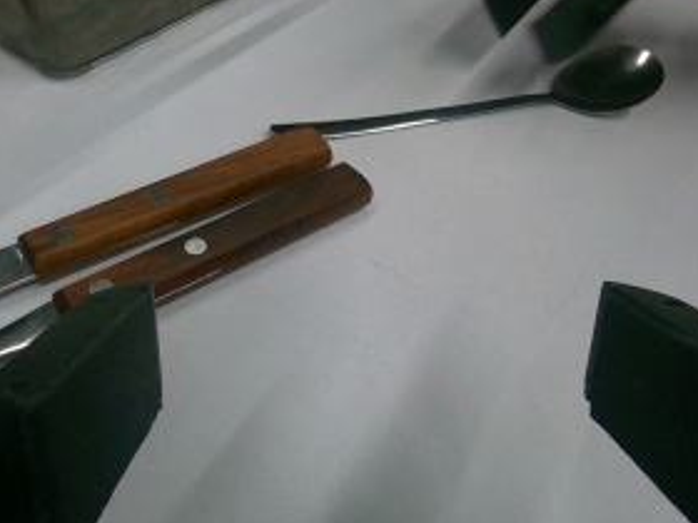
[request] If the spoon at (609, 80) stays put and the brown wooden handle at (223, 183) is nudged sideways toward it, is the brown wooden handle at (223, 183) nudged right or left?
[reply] Right.
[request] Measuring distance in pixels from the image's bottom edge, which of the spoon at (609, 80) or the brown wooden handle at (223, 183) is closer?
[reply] The brown wooden handle.
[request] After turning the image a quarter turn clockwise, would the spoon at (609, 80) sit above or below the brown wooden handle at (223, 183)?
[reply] Below.
